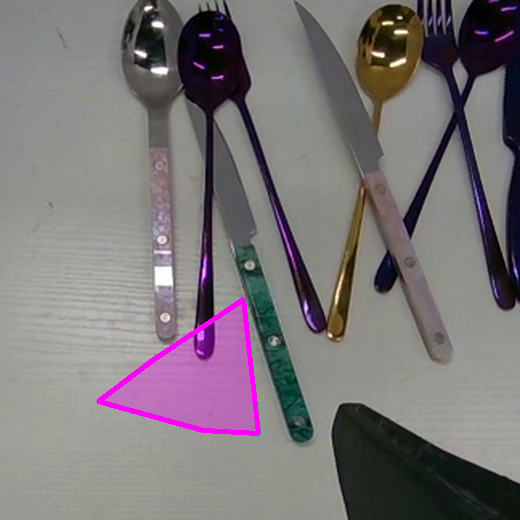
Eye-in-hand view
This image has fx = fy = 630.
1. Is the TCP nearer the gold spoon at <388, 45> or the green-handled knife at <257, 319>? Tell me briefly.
closer: the green-handled knife
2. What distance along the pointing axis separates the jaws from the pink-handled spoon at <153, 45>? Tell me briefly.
It's 11.4 inches.
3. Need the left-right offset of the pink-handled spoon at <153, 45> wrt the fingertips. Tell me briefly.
That's 0.4 inches to the left.
